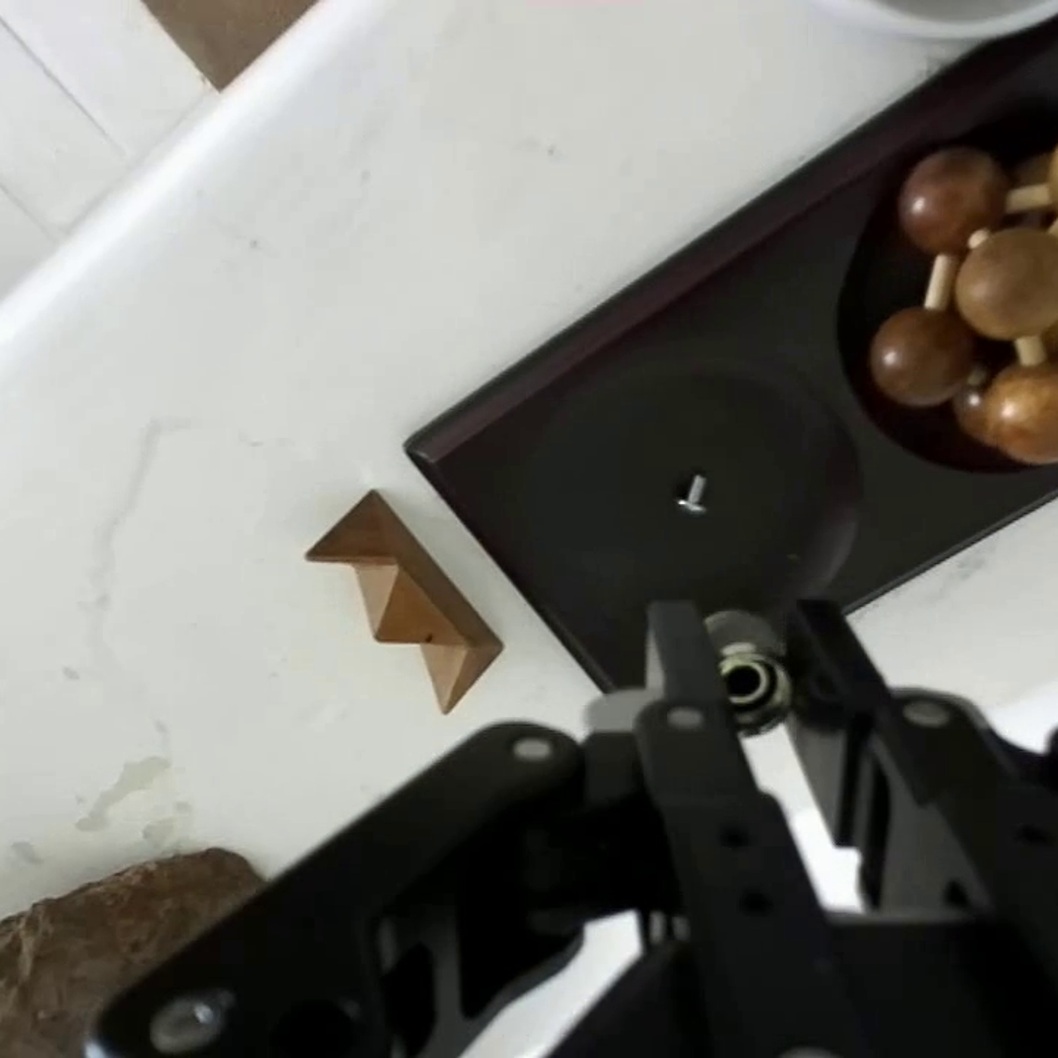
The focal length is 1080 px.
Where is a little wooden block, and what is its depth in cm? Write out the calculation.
Position in the image: (416, 603)
Endpoints: (340, 521), (474, 682)
Size in the image = √((474 − 340)² + (682 − 521)²) = 209 px
True size ≈ 6.1 cm
Depth = focal length × true size / size in the image = 1080 × 6.1 / 209 = 31.5 cm
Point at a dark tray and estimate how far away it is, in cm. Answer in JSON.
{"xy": [550, 545], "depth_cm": 30.0}
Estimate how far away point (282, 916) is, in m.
0.094
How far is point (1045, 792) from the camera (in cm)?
10.6
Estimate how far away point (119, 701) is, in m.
0.339
